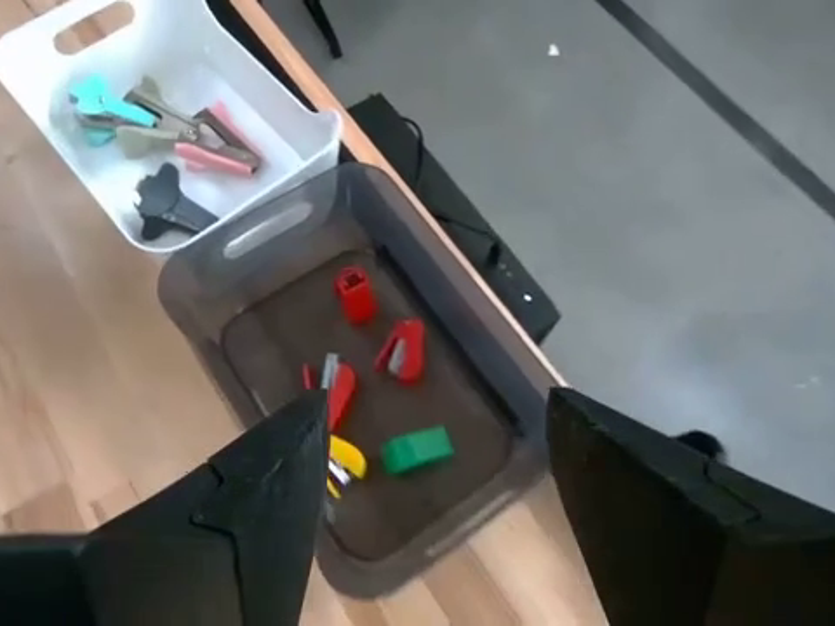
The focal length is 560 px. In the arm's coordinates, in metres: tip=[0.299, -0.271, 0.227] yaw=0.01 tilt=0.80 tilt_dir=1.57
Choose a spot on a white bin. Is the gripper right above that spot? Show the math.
White bin: at (176, 46)
Going straight down, the gripper lands at: (404, 519)
Error right in the image ≈ -0.168 m
Error up in the image ≈ 0.319 m
Image right, in the arm's axes = (cos(yaw), sin(yaw)) = (cos(0.01), sin(0.01)) = (1.000, 0.010)
Image up, in the arm's axes = (-sin(yaw), cos(yaw)) = (-0.010, 1.000)
Move = error right * image right + error up * image up = -0.168 * (1.000, 0.010) + 0.319 * (-0.010, 1.000) = (-0.171, 0.317) m
New position = tip + move = (0.299, -0.271) + (-0.171, 0.317) = (0.128, 0.046) m
Distance to move = sqrt((-0.171)^2 + 0.317^2) = 0.360 m
Lined up (within 0.02 m)? 0.360 >= 0.02, so no
